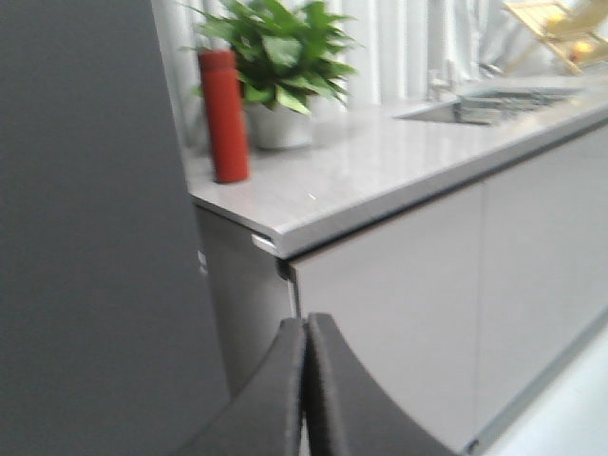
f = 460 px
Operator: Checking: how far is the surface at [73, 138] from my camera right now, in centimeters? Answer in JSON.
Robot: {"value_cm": 48.8}
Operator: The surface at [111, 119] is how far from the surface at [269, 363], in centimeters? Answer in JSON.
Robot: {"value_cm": 48.3}
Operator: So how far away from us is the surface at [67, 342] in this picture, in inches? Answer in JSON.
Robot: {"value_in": 20.9}
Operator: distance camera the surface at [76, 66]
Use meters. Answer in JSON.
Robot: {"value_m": 0.476}
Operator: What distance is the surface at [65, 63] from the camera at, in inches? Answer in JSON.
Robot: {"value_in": 18.5}
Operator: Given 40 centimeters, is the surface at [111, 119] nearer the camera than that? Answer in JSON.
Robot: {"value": false}
